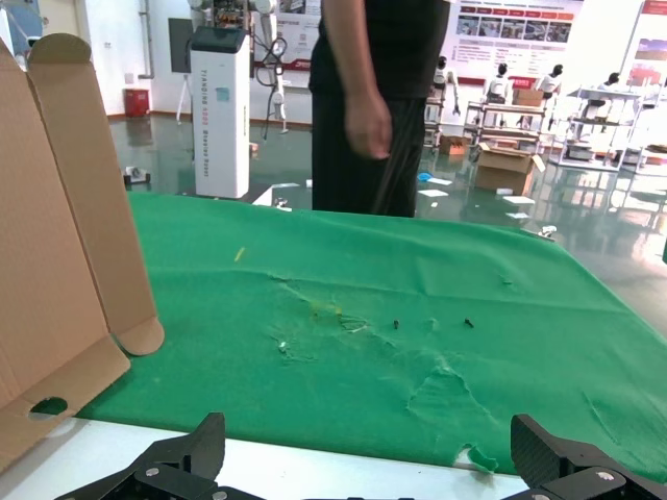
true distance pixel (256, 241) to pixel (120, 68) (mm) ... 6704
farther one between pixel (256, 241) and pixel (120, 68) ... pixel (120, 68)
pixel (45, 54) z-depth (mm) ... 304
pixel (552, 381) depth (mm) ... 398
